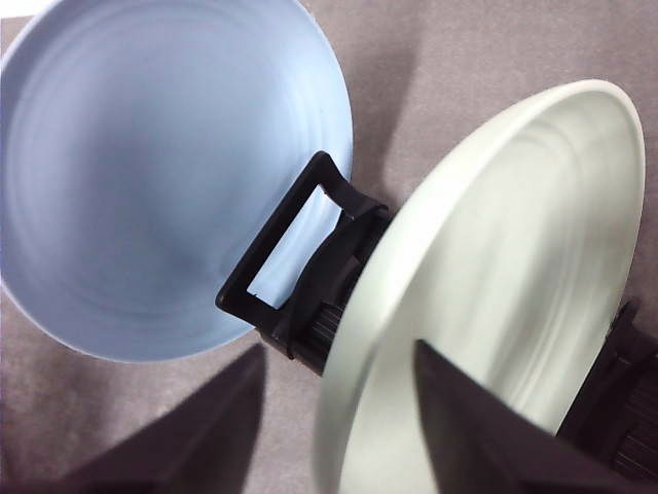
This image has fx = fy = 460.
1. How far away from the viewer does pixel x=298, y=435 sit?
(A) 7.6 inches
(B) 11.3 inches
B
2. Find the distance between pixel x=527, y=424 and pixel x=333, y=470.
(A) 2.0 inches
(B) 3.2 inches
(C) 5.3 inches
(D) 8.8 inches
A
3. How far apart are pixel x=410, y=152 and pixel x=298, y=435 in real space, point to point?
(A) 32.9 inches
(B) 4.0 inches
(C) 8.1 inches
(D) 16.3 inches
C
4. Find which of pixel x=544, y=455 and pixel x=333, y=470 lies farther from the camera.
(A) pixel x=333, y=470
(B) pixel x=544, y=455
A
